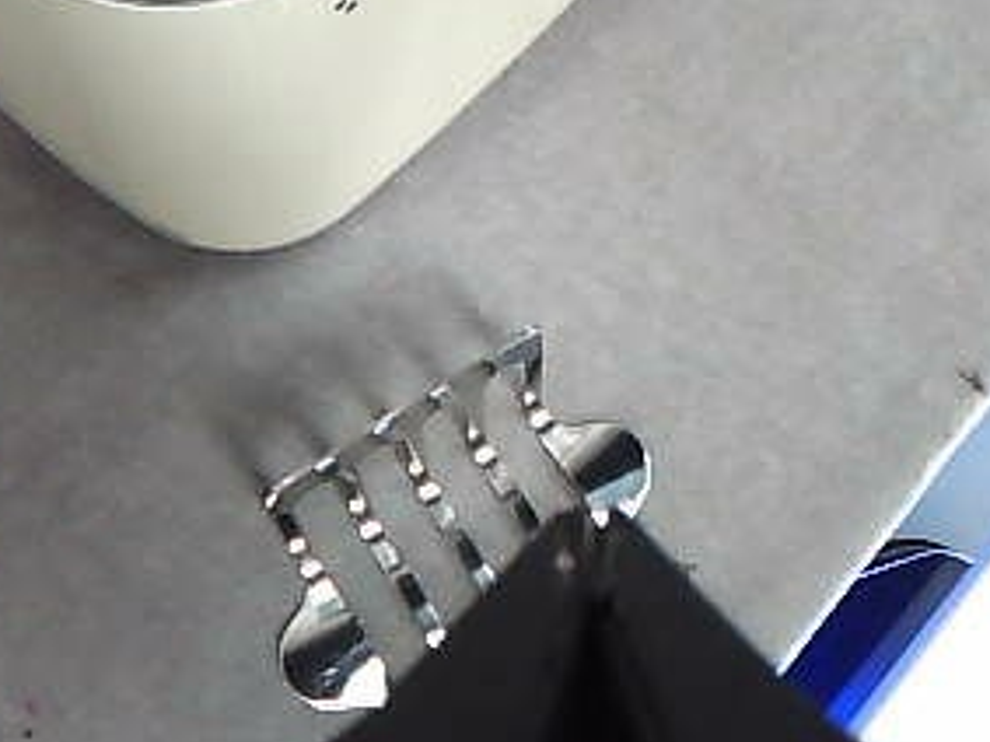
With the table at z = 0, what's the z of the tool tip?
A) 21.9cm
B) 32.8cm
B)
